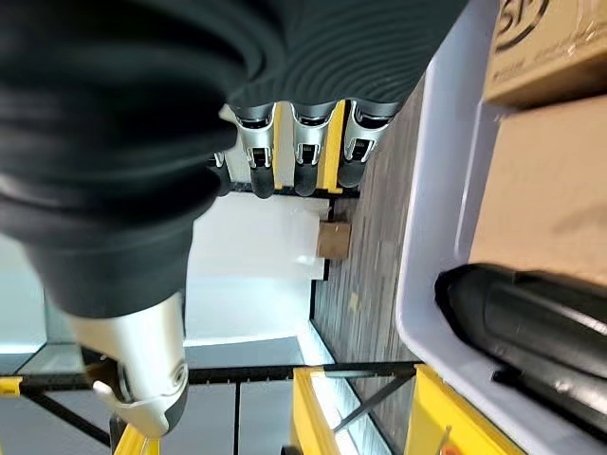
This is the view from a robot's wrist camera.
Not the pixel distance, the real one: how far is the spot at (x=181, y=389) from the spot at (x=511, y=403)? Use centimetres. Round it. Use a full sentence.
The straight-line distance between the spot at (x=181, y=389) and the spot at (x=511, y=403) is 37 cm.
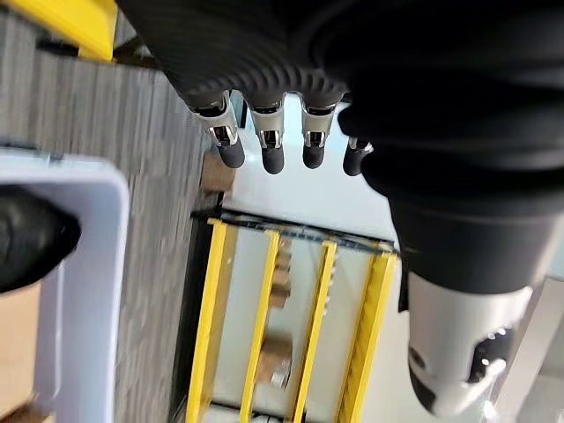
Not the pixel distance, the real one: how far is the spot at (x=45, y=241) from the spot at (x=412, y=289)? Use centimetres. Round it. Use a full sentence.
The straight-line distance between the spot at (x=45, y=241) and the spot at (x=412, y=289) is 40 cm.
